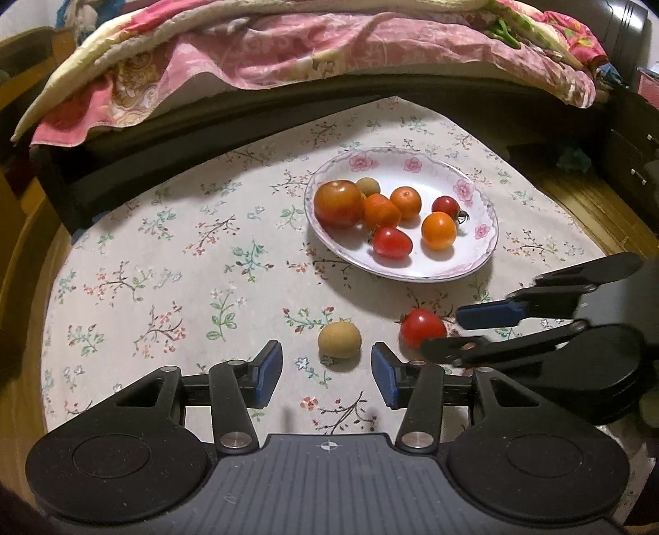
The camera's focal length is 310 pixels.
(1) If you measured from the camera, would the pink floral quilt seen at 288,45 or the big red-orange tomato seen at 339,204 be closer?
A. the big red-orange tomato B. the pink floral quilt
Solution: A.
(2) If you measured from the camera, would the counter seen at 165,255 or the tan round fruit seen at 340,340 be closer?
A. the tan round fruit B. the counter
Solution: A.
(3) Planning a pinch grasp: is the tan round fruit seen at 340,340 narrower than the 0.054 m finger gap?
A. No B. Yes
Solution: B.
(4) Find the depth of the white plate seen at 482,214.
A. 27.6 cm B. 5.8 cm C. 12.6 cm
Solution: A.
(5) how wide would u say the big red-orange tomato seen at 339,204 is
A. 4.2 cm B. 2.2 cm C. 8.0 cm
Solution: A.
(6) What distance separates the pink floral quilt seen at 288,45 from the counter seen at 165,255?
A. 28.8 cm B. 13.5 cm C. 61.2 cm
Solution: A.
